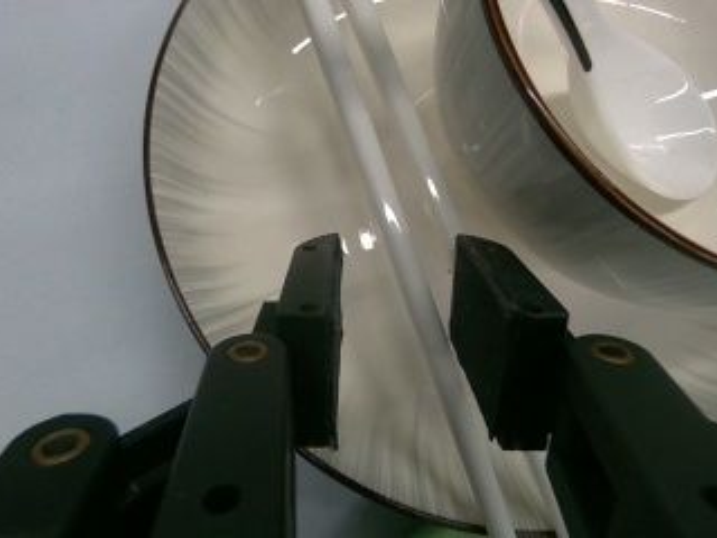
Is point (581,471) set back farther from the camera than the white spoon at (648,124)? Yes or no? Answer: no
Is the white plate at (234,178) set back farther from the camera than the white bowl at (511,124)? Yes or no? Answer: yes
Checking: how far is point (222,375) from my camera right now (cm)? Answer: about 6.6cm
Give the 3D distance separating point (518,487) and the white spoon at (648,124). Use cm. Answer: about 10.0cm
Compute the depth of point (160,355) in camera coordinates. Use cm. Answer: about 12.9cm
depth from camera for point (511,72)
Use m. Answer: about 0.076m
